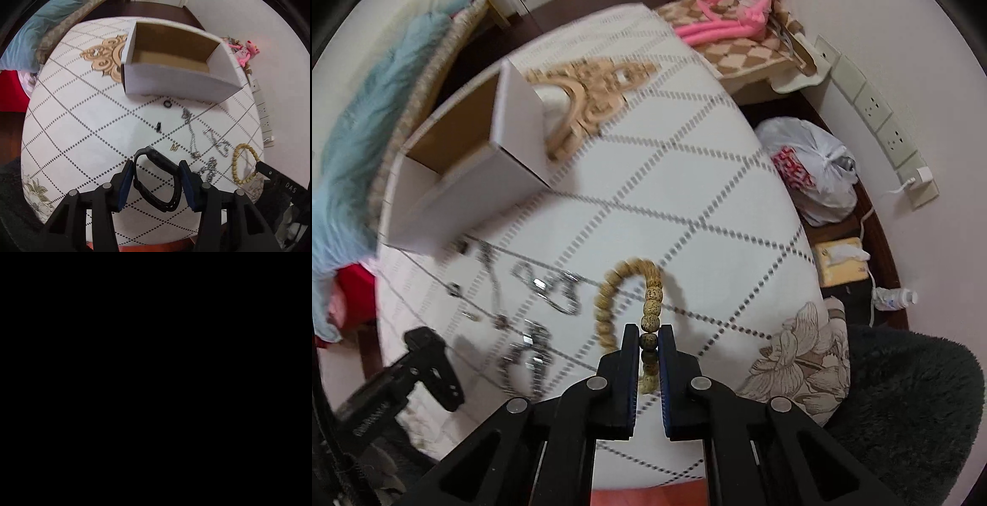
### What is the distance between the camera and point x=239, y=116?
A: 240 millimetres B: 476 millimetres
A

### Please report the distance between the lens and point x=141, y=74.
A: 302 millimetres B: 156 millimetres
B

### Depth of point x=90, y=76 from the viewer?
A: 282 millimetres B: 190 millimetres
B

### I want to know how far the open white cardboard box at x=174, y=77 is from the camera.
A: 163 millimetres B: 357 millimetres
A

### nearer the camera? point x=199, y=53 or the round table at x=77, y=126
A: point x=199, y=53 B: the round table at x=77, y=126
B

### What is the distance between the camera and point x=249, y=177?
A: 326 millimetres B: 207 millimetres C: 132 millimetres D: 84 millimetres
B

